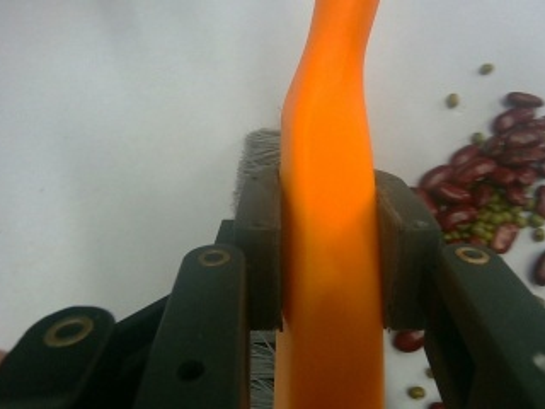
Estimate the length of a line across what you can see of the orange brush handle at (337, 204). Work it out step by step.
Real size ≈ 2.0 cm
Opposite edges: (283, 204), (375, 204)
Size in pixels = 375 - 283 = 92 px
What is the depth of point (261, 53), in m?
0.170
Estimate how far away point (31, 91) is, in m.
0.172
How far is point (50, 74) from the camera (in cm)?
17.4
